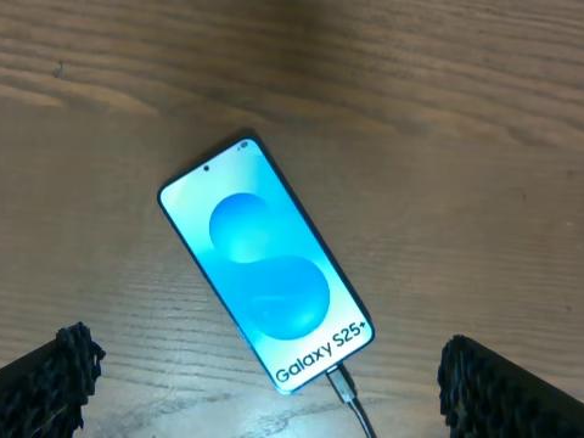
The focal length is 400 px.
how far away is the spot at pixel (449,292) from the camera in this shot 28 cm
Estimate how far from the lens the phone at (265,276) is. 25 cm
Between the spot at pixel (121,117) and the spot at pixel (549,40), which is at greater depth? The spot at pixel (549,40)
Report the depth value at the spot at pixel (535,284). 28 cm
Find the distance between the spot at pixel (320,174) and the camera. 27 cm
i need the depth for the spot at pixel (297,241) 25 cm
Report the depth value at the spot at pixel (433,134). 28 cm
